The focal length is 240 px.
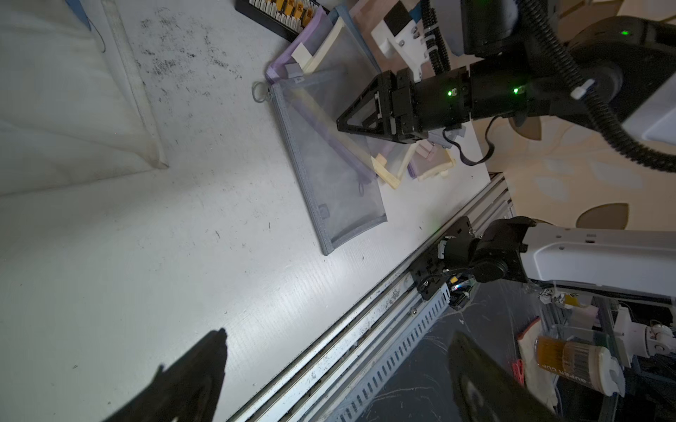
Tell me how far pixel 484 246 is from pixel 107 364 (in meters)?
0.479

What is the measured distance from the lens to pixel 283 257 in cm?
31.4

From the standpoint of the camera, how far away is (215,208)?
0.916ft

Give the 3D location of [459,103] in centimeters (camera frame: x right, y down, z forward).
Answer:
(13.3, -10.8, 25.6)

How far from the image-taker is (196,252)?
0.268 metres

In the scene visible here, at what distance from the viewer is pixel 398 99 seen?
0.271 metres

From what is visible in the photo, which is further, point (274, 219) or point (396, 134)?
point (274, 219)

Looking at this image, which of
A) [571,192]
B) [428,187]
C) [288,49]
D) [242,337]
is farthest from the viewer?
[571,192]

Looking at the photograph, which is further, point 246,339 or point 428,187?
point 428,187

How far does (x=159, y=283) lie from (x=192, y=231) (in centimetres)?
5.8

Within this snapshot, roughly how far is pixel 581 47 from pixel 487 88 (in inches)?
2.62

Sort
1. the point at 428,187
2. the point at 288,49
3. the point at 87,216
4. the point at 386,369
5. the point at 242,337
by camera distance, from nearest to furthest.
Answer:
the point at 87,216, the point at 242,337, the point at 288,49, the point at 386,369, the point at 428,187

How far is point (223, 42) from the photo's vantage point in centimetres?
29.7

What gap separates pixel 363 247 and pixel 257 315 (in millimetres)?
176

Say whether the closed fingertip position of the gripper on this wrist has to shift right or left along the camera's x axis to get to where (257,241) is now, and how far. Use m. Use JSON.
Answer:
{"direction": "left", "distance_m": 0.101}

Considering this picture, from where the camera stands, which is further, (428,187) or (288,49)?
(428,187)

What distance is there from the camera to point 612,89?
177mm

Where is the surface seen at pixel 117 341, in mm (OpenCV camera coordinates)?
(-216, 121, 233)

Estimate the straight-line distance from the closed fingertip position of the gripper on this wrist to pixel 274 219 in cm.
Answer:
23.5

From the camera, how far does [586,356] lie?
0.523 metres

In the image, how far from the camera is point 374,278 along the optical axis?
0.383m

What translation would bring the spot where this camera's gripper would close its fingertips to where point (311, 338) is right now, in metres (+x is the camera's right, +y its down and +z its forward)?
(-0.036, 0.113, 0.227)

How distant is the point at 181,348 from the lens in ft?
0.838

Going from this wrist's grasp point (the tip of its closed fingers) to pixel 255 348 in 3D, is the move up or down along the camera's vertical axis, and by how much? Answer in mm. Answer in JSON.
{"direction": "down", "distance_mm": 107}

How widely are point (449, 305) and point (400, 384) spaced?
0.165 m

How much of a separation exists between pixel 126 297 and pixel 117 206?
8.6 centimetres

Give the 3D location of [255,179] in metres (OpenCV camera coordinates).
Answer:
(-0.105, -0.037, 0.304)
